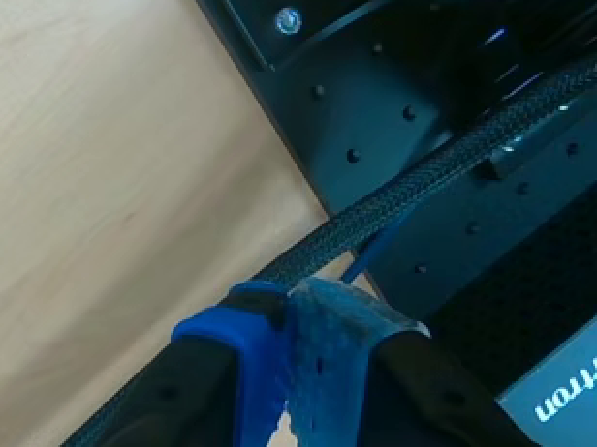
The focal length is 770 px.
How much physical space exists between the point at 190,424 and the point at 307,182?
23.4 cm

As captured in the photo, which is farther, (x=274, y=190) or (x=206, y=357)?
(x=274, y=190)

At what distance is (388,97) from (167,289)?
118 mm

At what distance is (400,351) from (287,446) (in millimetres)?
245

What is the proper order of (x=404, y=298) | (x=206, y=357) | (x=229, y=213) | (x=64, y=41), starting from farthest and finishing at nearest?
(x=404, y=298), (x=229, y=213), (x=64, y=41), (x=206, y=357)

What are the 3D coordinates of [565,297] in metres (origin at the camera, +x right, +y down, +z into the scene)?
(0.102, 0.029, 0.304)

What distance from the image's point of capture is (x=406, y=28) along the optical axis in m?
0.32

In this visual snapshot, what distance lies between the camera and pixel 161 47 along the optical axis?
288 millimetres

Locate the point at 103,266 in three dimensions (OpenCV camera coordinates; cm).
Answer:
(-7.6, 1.7, 29.0)

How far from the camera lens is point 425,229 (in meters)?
0.33

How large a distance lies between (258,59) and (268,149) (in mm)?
38

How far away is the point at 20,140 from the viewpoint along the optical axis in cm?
27.2

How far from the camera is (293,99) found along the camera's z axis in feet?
1.00

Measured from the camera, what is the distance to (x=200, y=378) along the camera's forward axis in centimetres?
9.7

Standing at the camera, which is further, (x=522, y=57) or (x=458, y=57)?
(x=458, y=57)

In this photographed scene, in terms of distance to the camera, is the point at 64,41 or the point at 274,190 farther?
the point at 274,190

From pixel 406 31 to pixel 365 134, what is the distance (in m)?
0.04

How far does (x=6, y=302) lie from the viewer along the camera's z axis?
27.7cm

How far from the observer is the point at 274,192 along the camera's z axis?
0.31 meters

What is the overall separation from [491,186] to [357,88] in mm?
77

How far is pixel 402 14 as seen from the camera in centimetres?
31.5

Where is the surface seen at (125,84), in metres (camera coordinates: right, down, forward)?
(-0.065, -0.052, 0.285)

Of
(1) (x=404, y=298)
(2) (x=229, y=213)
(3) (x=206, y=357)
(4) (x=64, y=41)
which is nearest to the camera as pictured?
(3) (x=206, y=357)
